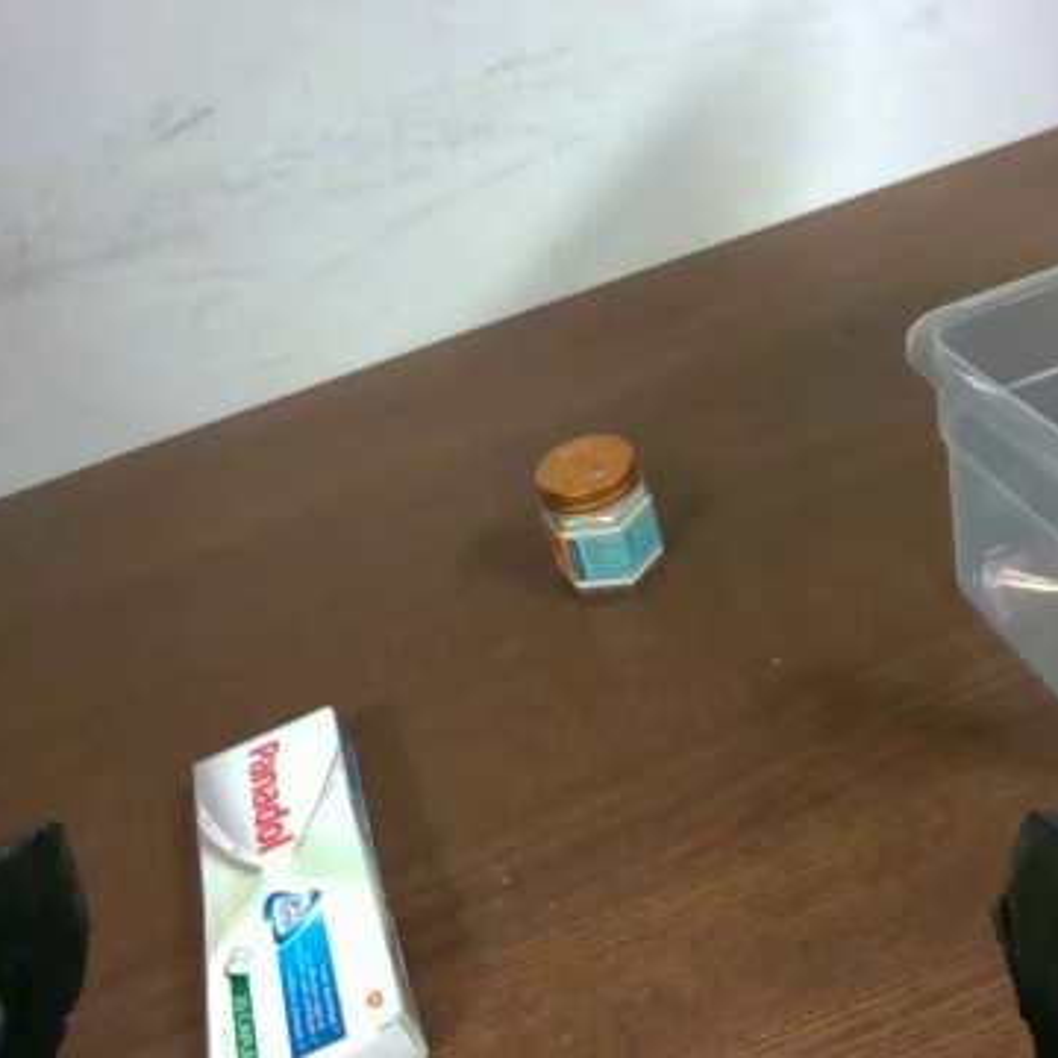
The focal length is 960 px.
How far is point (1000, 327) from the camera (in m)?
0.292
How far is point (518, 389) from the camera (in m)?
0.540
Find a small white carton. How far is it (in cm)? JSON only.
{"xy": [304, 971], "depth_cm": 24.8}
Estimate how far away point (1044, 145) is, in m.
0.629
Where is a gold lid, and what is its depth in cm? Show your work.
Location: (586, 471)
Opposite edges: (537, 486), (637, 461)
Apparent span = sqrt((637 - 537)^2 + (486 - 461)^2) = 103 px
Actual span ≈ 4.0 cm
Depth = focal length * actual span / apparent span = 960 * 4.0 / 103 = 37.3 cm
